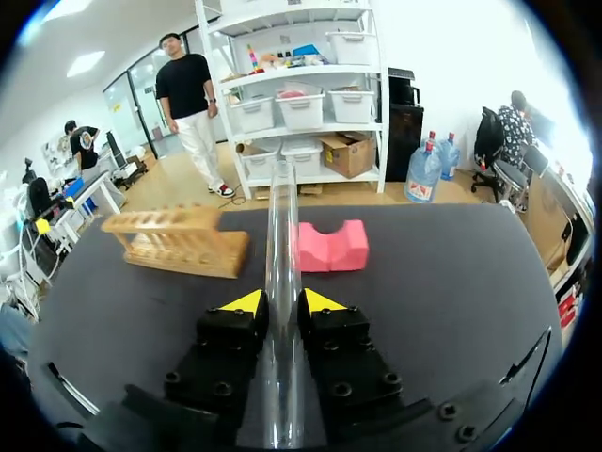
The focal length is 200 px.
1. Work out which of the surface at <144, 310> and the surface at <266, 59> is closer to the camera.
The surface at <144, 310>.
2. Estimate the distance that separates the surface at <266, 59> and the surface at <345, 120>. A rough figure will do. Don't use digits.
Twenty-seven inches.
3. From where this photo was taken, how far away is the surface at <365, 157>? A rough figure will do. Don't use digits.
Fifty-five inches.
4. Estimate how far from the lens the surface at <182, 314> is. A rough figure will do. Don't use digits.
Eight inches.
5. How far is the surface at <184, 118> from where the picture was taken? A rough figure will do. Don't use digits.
Fifty-two inches.
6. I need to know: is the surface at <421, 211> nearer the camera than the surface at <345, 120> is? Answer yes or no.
Yes.
